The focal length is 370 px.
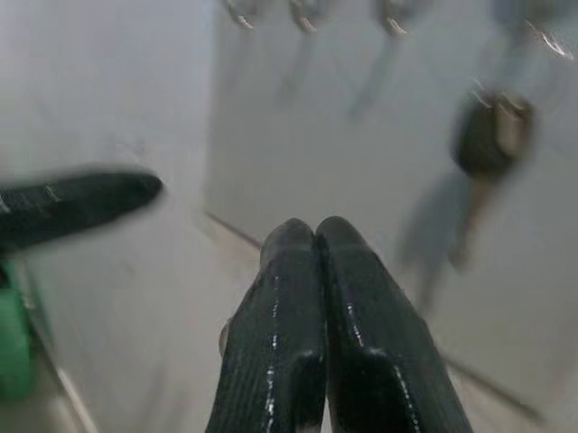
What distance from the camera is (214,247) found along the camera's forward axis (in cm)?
32.8

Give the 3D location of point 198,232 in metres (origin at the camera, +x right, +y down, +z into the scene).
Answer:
(-0.087, 0.020, 0.345)

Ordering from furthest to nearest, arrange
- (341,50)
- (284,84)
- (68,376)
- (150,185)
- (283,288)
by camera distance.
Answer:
(68,376) → (284,84) → (341,50) → (150,185) → (283,288)

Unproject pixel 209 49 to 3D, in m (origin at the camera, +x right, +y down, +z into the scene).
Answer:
(-0.062, -0.128, 0.282)

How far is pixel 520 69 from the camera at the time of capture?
137mm

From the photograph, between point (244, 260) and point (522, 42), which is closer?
point (522, 42)

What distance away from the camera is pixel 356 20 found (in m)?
0.184

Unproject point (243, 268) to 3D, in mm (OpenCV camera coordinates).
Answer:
(-38, 48, 300)

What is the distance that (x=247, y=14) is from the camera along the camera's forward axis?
24.2 centimetres

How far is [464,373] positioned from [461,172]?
100 mm

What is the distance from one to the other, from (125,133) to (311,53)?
30.5 cm

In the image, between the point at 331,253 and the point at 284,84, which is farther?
the point at 284,84

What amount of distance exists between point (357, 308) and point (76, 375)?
1055 millimetres

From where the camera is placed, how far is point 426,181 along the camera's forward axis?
0.169 meters

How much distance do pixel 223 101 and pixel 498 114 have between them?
7.75 inches

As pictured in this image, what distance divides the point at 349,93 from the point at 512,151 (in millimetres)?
87

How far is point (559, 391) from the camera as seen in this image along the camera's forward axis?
5.83 inches

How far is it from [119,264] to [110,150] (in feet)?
0.541

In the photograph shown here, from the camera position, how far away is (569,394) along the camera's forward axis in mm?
146

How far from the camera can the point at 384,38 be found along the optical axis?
0.175m

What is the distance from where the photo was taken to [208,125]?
0.989ft

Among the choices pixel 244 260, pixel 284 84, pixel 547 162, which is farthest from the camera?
pixel 244 260

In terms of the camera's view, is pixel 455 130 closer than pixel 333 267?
No
